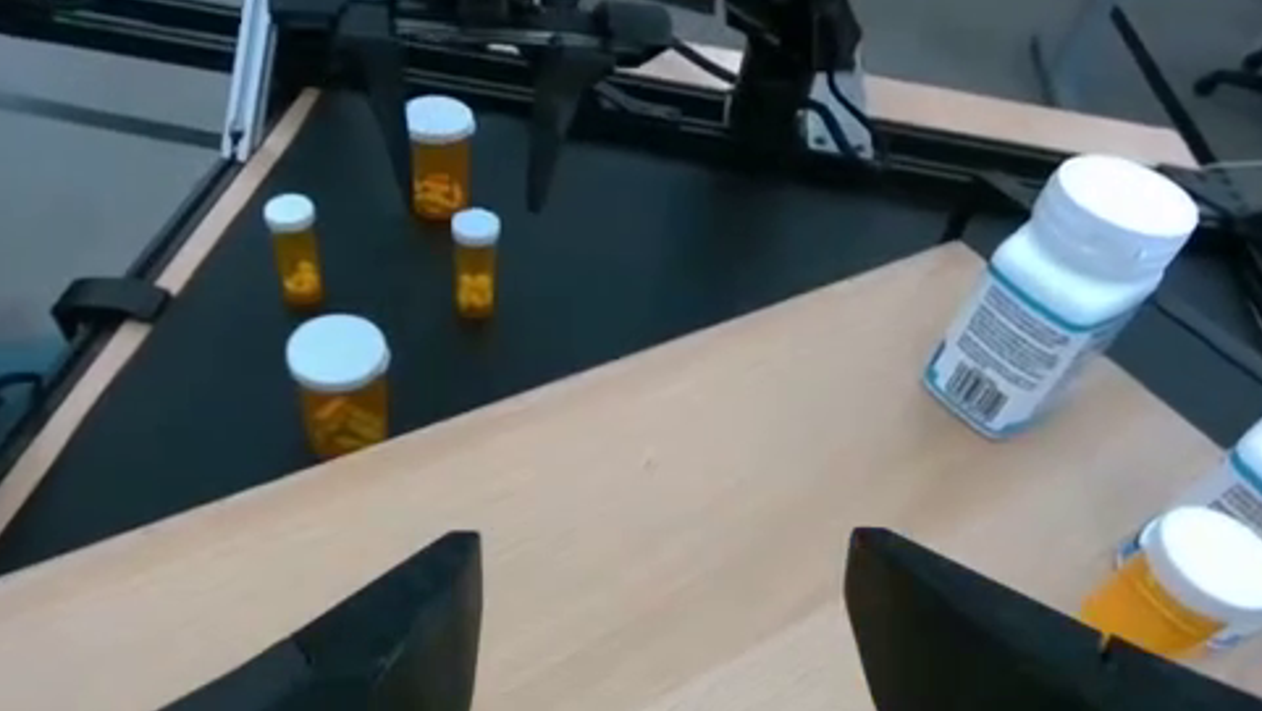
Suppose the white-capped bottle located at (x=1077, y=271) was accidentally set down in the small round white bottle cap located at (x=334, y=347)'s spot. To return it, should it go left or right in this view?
Right.
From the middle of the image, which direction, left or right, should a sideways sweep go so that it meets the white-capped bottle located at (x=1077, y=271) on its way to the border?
Right.
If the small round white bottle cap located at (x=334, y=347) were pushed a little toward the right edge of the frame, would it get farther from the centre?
No.
